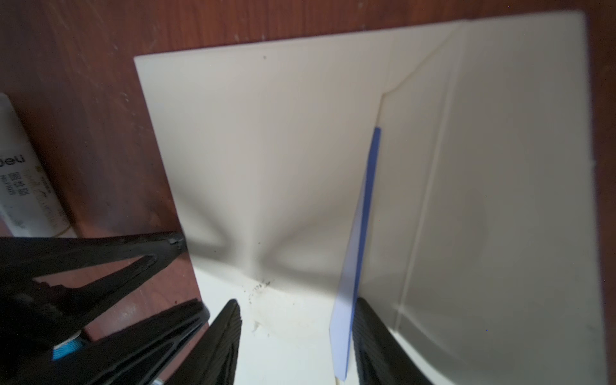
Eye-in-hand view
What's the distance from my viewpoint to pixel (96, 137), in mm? 112 mm
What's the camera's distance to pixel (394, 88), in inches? 2.4 in
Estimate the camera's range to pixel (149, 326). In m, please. 0.078 m
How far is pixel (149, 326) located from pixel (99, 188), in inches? 3.7 in
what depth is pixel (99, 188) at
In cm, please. 12.9 cm
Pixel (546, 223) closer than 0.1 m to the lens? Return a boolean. true
